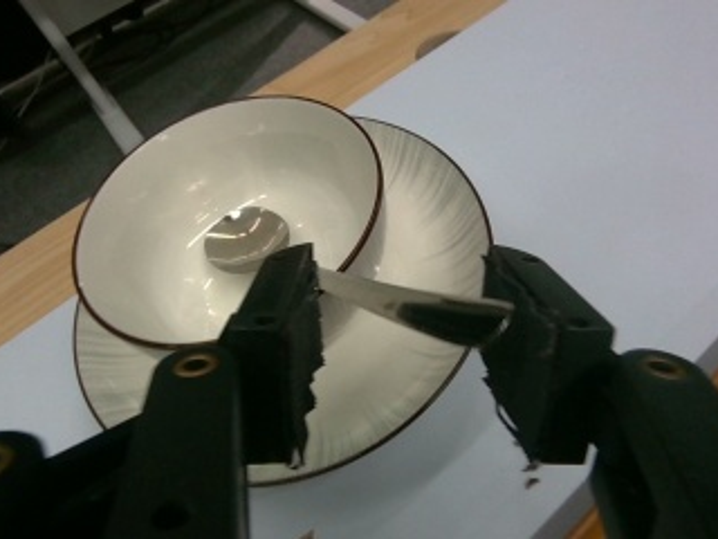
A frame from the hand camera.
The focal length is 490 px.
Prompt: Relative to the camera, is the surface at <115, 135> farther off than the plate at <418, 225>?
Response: yes

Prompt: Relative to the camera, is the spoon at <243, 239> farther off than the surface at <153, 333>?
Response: yes

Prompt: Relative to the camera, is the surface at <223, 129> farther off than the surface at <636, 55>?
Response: no

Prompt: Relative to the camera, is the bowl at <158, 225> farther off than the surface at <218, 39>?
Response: no

